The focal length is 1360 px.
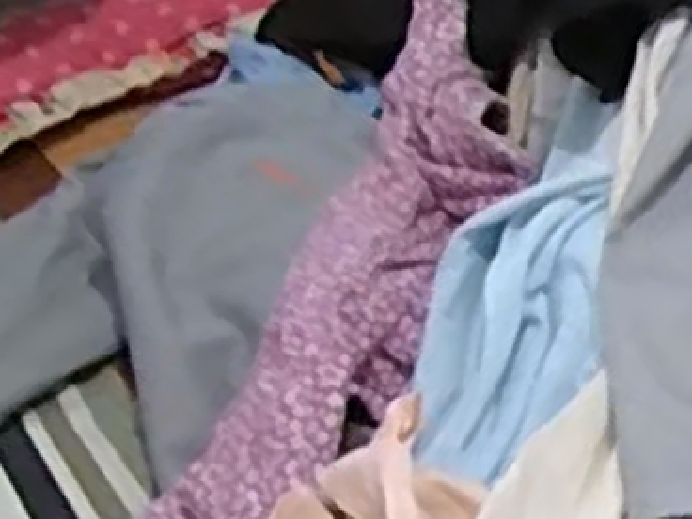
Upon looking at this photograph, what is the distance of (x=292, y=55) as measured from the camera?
102.1 cm

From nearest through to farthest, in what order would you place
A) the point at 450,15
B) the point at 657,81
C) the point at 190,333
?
the point at 657,81, the point at 190,333, the point at 450,15

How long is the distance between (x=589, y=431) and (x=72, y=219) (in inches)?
18.14

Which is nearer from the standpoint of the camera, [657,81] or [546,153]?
[657,81]

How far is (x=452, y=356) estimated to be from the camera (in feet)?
2.102

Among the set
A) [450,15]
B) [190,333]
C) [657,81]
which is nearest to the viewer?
[657,81]

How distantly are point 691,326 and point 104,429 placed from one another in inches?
16.77

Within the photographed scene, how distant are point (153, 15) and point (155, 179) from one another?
0.327 meters

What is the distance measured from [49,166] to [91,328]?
0.205 metres

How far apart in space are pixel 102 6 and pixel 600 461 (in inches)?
25.06

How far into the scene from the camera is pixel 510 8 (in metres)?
0.781

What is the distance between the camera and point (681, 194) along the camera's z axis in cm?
58.5

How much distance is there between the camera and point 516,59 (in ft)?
2.557

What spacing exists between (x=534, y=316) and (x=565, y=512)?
0.388 feet

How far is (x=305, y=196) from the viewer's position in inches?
31.38

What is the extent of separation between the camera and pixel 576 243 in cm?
62.3

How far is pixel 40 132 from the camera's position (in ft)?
3.272

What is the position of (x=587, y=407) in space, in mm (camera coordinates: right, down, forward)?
(96, 59, 537)

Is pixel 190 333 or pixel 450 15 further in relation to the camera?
pixel 450 15

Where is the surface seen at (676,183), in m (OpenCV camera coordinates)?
(0.146, -0.033, 0.589)

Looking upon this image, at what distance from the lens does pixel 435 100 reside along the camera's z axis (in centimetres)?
75.4

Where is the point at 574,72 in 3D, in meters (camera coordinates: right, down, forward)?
(0.125, -0.102, 0.731)

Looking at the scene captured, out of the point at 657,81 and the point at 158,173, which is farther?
the point at 158,173
